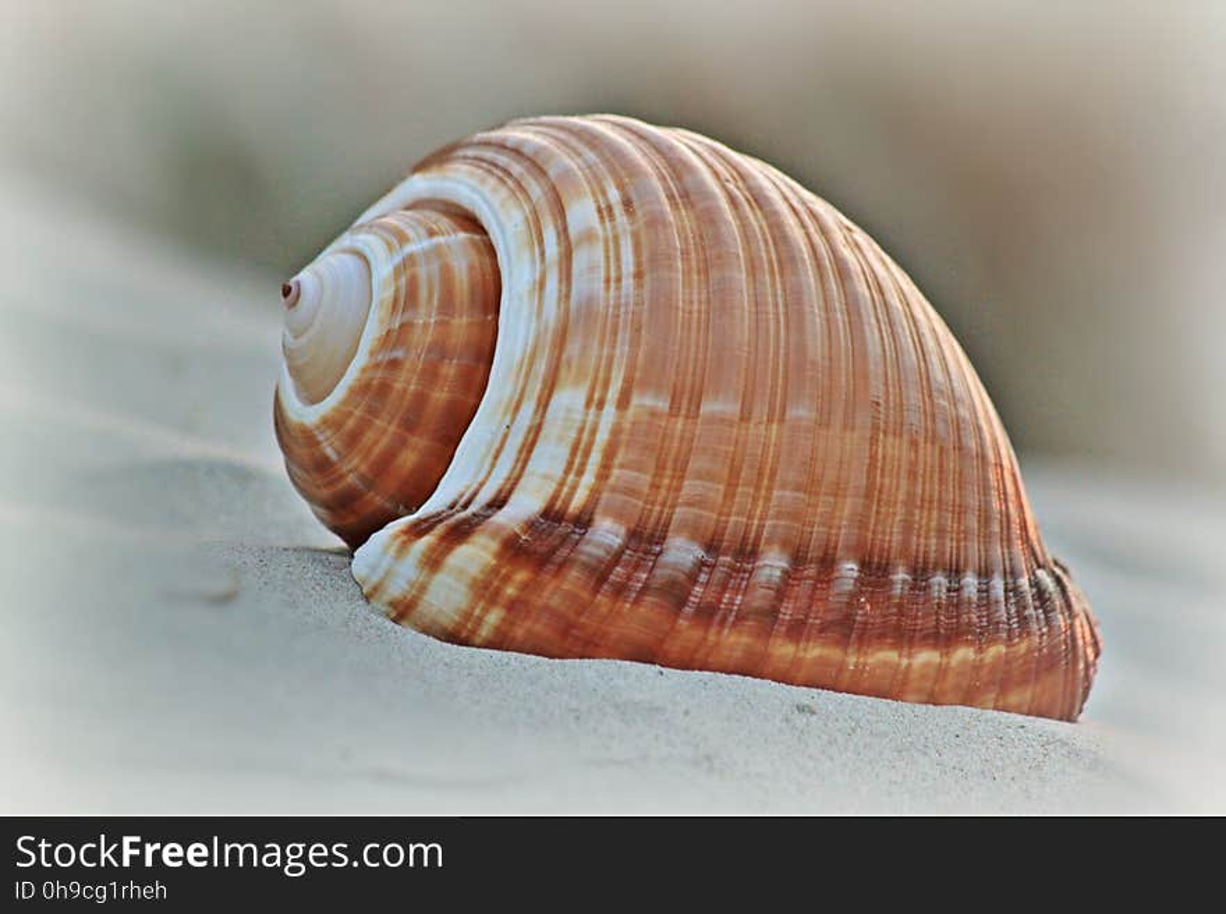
In camera coordinates, the seashell at (x=665, y=428) has a depth of 12.2 cm.
The longest visible dimension of the seashell at (x=665, y=428) is 6.2 cm.
The seashell at (x=665, y=428) is approximately 3.8 cm in width.
